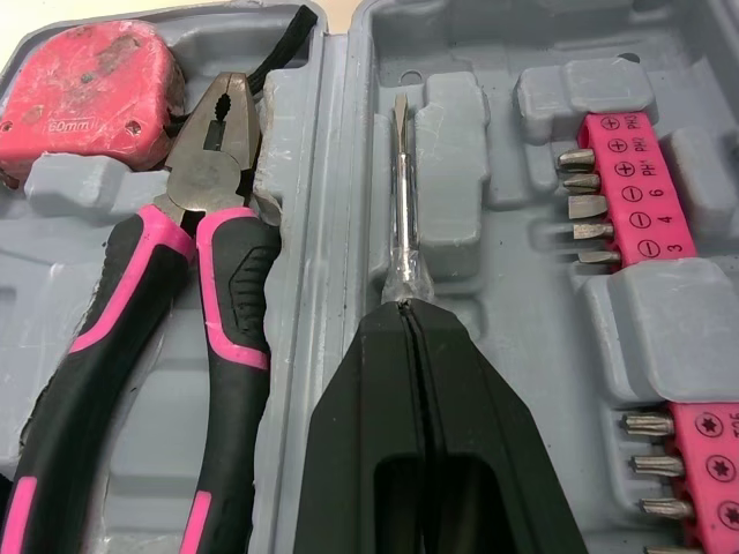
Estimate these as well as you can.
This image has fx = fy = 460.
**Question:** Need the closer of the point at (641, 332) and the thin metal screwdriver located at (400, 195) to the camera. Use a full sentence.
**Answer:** Comparing how far the point at (641, 332) and the thin metal screwdriver located at (400, 195) are from the camera, the nearer is the point at (641, 332).

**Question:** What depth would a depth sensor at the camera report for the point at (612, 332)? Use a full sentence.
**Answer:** The picture puts the point at (612, 332) at a depth of 3.9 inches.

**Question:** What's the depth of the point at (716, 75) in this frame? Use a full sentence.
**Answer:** Judging by eye, the point at (716, 75) is 5.3 inches from the camera.

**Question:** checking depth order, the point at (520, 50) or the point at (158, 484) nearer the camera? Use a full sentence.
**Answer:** Of the point at (158, 484) and the point at (520, 50), the one nearer the lens is the point at (158, 484).

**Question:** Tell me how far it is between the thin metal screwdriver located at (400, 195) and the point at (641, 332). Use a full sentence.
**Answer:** The estimated distance from the point at (641, 332) to the thin metal screwdriver located at (400, 195) is 2.6 inches.

